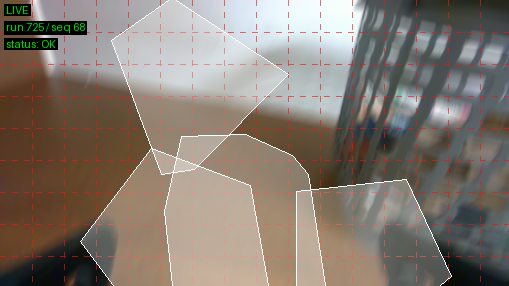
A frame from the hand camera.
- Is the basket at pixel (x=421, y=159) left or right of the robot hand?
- right
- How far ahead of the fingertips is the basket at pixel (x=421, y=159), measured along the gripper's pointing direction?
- 13.0 centimetres
